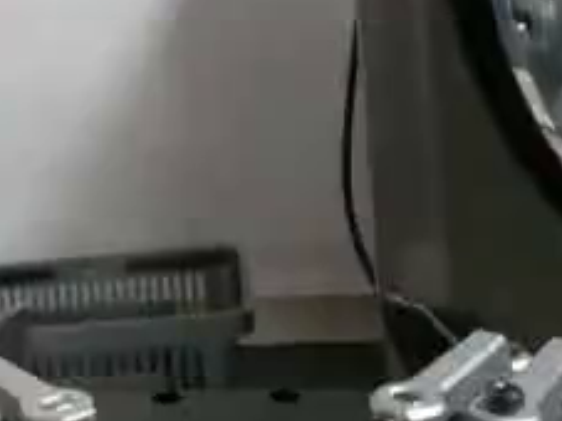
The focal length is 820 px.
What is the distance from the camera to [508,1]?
0.464 meters

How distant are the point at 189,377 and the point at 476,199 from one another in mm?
448

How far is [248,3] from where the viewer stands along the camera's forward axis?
1.287 m

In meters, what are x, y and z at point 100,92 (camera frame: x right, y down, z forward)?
(-0.307, -0.199, 1.351)

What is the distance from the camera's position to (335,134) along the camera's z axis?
1325mm

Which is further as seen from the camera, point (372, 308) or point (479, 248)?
point (372, 308)

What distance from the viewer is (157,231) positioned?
1.401 meters

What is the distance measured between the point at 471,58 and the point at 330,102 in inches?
32.06

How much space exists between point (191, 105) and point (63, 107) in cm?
22.8

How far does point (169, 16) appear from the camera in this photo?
4.282ft

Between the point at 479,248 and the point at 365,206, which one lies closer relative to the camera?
the point at 479,248

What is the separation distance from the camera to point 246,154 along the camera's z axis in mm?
1349

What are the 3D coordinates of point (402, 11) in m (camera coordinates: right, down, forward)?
(0.078, -0.131, 0.537)

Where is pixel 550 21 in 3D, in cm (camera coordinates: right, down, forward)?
(14.7, -10.5, 46.3)

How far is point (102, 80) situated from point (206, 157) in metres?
0.219

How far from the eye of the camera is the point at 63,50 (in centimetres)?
134.1

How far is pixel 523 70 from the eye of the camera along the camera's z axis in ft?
1.548

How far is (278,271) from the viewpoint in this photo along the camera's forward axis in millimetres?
1393

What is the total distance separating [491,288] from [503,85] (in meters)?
0.141

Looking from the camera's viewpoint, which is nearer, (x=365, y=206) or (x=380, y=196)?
(x=380, y=196)

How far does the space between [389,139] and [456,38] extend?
3.40 inches
